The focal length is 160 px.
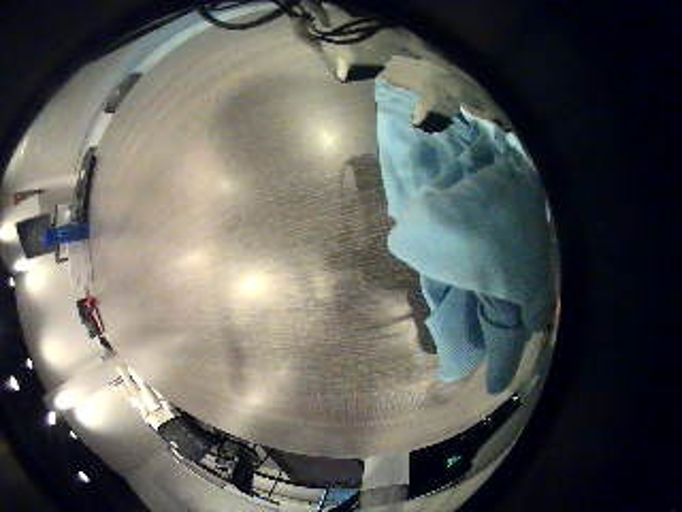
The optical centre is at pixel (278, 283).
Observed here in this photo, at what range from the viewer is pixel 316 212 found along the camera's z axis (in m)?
0.088

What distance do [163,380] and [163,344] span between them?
145 millimetres

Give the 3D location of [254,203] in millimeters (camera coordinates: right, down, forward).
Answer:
(-15, -55, 101)

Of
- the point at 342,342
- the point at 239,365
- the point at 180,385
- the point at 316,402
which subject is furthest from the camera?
the point at 180,385

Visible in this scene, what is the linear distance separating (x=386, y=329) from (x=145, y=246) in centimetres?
26.3

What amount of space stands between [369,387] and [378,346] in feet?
0.131

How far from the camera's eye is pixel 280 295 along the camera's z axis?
110 millimetres

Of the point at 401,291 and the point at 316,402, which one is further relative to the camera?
the point at 316,402

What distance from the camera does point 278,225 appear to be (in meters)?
0.099

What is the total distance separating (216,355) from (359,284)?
0.496ft

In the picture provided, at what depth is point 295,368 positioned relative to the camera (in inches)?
4.75

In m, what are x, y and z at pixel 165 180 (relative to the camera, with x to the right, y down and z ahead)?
(-0.121, -0.112, 0.129)

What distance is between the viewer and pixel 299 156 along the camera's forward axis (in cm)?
8.3

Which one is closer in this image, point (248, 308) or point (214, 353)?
point (248, 308)

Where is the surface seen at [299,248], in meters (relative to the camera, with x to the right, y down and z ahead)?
(0.014, -0.022, 0.097)

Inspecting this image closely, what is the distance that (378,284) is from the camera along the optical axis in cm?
8.5

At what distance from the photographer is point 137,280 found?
0.636 ft

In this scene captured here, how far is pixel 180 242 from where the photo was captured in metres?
0.136

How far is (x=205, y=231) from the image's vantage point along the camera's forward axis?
121 millimetres

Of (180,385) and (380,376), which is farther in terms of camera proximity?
(180,385)

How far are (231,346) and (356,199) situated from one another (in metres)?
0.153

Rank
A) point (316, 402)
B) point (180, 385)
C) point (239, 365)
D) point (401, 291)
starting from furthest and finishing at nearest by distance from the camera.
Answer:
point (180, 385)
point (239, 365)
point (316, 402)
point (401, 291)

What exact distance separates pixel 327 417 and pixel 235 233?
7.31 inches
